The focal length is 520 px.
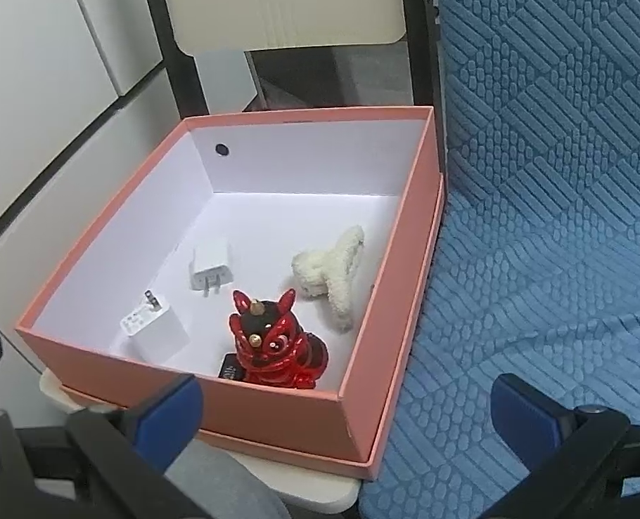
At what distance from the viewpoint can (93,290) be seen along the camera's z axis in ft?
1.474

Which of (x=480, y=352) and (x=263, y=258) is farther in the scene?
(x=263, y=258)

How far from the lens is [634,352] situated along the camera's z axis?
0.371 meters

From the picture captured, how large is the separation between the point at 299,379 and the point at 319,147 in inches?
10.42

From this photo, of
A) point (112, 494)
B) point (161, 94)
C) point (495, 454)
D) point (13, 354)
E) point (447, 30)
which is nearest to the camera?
point (112, 494)

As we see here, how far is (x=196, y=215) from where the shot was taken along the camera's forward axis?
60.2 cm

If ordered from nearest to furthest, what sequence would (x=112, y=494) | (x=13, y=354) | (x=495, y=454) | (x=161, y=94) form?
1. (x=112, y=494)
2. (x=495, y=454)
3. (x=13, y=354)
4. (x=161, y=94)

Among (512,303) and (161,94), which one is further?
(161,94)

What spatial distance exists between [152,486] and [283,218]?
0.532 m

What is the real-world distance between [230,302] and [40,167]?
30.5 centimetres

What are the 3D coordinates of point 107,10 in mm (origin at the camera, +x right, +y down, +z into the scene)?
(-308, -356, 635)

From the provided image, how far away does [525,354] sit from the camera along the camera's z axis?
39.8 centimetres

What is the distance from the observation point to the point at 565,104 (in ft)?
1.395

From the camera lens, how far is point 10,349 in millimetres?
530

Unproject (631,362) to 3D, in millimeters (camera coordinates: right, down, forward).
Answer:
(257, 86, 366)

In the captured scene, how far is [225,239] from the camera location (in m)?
0.543

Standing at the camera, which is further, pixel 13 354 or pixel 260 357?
pixel 13 354

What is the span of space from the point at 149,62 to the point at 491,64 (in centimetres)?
53.0

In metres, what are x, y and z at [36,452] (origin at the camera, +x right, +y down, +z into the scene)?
(-0.049, 0.033, 0.075)

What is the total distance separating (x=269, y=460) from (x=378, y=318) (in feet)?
0.493

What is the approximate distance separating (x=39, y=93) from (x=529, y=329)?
23.93 inches

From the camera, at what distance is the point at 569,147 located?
17.72 inches

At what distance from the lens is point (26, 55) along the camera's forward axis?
1.718ft
